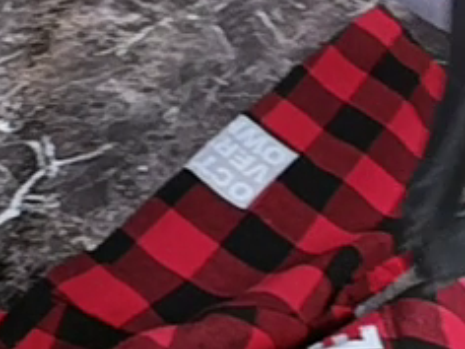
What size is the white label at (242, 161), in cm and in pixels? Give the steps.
Physical size ≈ 5.1 cm
Endpoints: (216, 136), (267, 185)
Apparent size = √((267 - 216)² + (185 - 136)²) = 71 px
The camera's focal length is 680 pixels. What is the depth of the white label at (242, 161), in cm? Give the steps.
Distance from the camera = focal length × physical size / apparent size = 680 × 5.1 / 71 = 48.8 cm
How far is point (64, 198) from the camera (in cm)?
40.0
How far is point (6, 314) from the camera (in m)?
0.32
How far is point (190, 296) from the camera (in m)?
0.39
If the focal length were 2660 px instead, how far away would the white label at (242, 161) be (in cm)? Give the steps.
Distance from the camera = focal length × physical size / apparent size = 2660 × 5.1 / 71 = 191.1 cm
